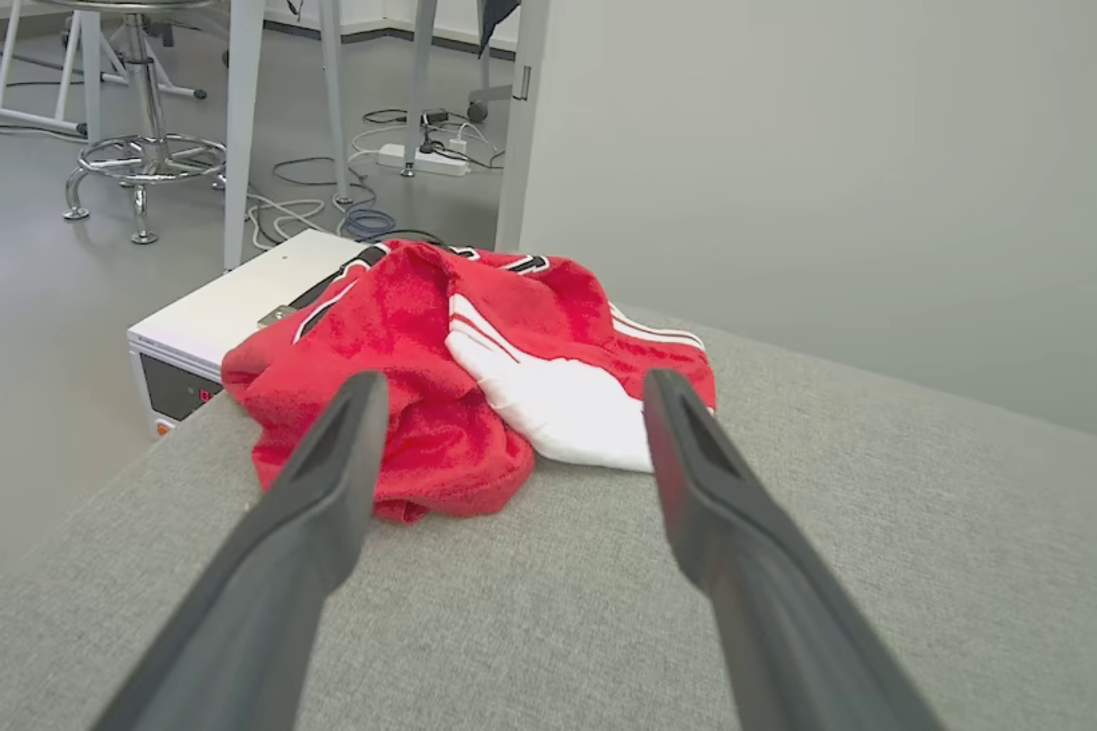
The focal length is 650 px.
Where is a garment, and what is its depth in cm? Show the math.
Pixel: (420, 298)
Endpoints: (454, 250), (482, 512)
Size in pixels = √((482 - 454)² + (512 - 250)²) = 263 px
True size ≈ 12.8 cm
Distance = focal length · true size / size in pixels = 650 · 12.8 / 263 = 31.6 cm
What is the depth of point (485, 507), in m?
0.29
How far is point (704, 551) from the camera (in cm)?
7.9
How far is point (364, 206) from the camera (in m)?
1.48
